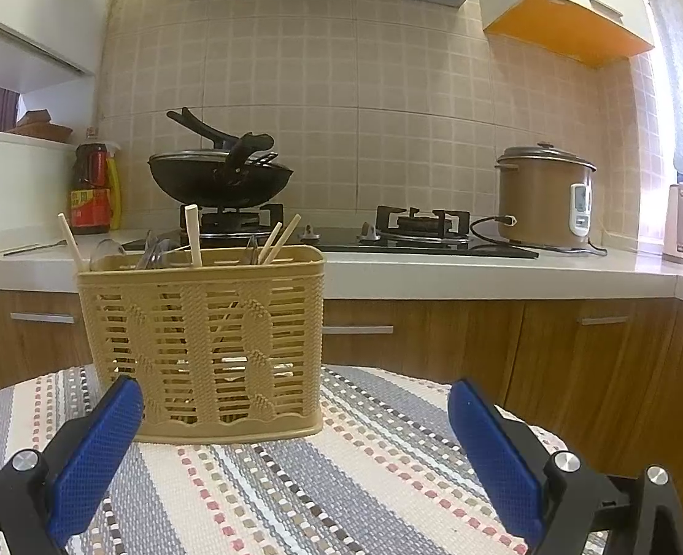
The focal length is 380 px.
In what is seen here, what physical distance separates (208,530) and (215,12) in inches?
48.46

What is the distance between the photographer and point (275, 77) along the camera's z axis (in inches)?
38.03

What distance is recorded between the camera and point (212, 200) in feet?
2.25

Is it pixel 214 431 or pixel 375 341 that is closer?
pixel 214 431

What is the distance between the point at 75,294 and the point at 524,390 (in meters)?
0.75

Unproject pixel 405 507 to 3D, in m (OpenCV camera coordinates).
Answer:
(0.046, 0.150, 0.213)

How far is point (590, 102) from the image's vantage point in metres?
1.08

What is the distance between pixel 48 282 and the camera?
44.1cm

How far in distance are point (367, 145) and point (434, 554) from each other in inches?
40.06

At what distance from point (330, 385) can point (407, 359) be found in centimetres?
19.9

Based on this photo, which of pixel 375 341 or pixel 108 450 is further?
pixel 375 341

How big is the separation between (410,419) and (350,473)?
9.0 centimetres

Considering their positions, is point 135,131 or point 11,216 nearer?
point 11,216

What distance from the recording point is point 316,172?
1.04 metres

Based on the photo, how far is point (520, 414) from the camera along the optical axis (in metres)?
0.60

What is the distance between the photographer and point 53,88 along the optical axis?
0.83 metres

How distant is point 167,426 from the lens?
0.26 m

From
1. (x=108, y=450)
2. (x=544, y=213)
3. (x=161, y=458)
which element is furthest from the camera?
(x=544, y=213)

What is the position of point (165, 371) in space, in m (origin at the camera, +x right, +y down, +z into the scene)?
(-0.128, 0.070, 0.249)

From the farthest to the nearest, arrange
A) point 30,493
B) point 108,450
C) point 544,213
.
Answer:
1. point 544,213
2. point 108,450
3. point 30,493

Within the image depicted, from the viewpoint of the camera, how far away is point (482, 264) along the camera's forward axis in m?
0.52

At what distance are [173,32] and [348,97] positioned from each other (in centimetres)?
57.9

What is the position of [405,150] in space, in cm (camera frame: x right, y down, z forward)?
(19.4, -36.8, 105.3)
